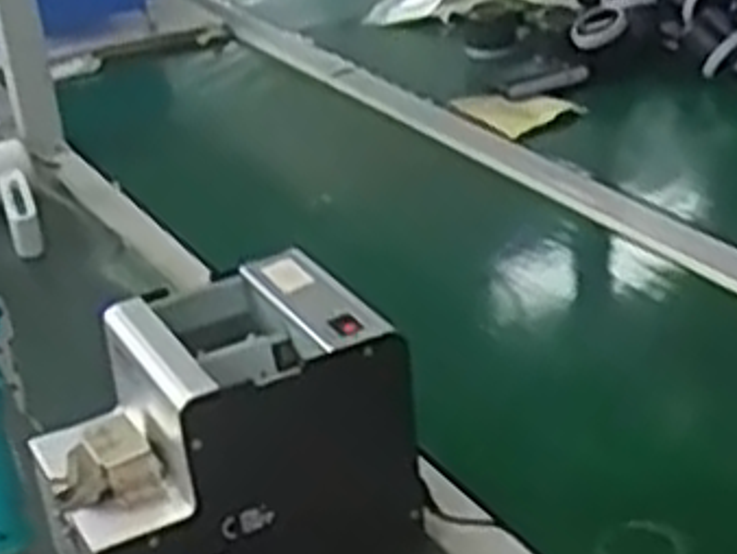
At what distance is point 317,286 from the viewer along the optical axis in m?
0.77

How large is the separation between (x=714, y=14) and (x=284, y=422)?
94.7 cm

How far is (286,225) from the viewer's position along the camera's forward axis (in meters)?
1.89

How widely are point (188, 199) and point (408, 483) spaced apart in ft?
3.68

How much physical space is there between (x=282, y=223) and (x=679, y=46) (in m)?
0.62

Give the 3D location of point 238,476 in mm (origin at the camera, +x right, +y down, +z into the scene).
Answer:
(-66, 101, 700)

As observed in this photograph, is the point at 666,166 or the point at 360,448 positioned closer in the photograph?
the point at 360,448

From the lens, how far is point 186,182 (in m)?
1.82

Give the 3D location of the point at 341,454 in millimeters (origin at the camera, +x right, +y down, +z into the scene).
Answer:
(-14, 92, 722)

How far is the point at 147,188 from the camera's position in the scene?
1804mm

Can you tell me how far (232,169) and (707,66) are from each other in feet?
2.17

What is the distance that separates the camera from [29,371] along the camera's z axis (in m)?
1.19

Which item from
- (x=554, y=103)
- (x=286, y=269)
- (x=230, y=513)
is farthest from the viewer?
(x=554, y=103)

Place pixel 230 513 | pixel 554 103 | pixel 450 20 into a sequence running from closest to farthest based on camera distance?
1. pixel 230 513
2. pixel 554 103
3. pixel 450 20

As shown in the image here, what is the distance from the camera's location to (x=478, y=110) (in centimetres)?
144.1

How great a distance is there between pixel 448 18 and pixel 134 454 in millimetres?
1141

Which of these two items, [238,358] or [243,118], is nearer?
[238,358]

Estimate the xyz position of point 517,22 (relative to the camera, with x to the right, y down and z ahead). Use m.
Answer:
(0.171, -0.291, 1.628)

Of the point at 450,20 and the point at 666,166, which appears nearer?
the point at 666,166

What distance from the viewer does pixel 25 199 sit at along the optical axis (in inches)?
48.03

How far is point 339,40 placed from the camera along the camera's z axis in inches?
86.23

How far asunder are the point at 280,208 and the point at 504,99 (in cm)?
50.4

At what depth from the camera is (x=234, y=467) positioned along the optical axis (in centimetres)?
69.7
